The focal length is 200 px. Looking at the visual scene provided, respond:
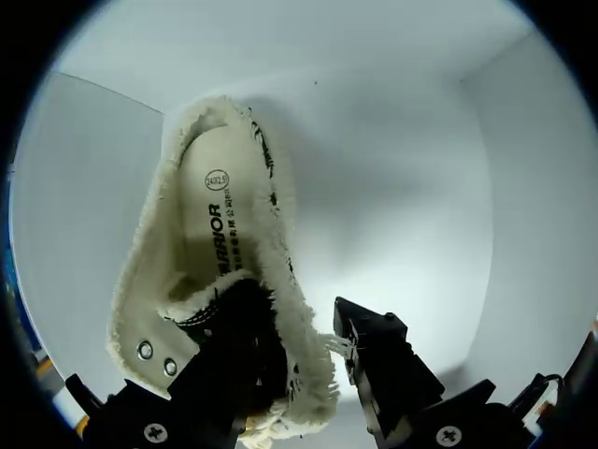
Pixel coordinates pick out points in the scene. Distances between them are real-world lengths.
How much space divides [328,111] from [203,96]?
4.12 inches

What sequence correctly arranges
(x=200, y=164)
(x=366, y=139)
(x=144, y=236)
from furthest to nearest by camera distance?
(x=366, y=139) → (x=200, y=164) → (x=144, y=236)

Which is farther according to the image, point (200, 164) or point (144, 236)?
point (200, 164)

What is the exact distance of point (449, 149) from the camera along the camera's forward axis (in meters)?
0.117

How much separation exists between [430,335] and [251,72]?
10.76 inches

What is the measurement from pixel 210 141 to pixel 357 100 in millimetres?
103

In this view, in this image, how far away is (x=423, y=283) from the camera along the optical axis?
0.134 m

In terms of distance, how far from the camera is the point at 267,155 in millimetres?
85

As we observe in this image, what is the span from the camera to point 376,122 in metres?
0.119

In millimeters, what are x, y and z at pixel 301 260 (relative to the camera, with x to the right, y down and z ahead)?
(-2, 21, 135)

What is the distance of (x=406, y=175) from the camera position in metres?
0.123

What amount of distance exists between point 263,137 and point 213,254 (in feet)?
0.240

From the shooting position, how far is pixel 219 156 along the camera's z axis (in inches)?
3.77

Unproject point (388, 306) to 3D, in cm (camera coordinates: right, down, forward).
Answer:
(6.5, 6.0, 13.8)

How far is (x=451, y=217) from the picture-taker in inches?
4.92

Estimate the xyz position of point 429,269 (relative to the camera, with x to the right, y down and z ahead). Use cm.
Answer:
(9.8, 3.1, 13.2)

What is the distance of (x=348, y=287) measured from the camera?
0.448 ft

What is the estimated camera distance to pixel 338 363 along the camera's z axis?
0.156 meters

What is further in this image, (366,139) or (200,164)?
(366,139)

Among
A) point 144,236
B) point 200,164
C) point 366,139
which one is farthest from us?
point 366,139

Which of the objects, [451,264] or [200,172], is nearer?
[200,172]

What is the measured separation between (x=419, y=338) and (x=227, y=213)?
0.621ft

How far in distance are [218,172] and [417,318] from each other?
0.607 ft
